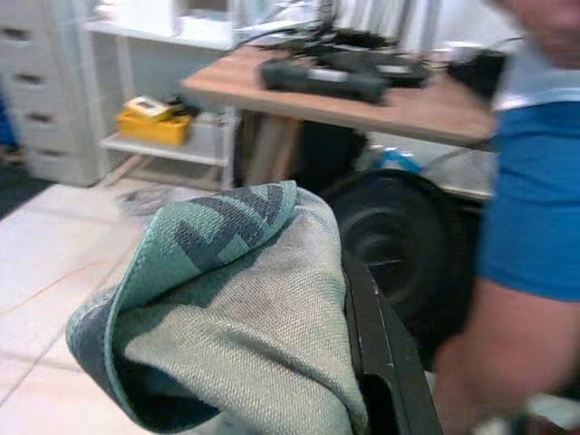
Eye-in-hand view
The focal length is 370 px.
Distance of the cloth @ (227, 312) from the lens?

7.0cm

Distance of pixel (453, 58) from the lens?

80.1cm

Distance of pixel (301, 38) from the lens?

81.1cm

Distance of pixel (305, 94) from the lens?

56.8cm

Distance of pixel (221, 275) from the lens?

7.7cm

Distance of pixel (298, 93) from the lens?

56.9cm

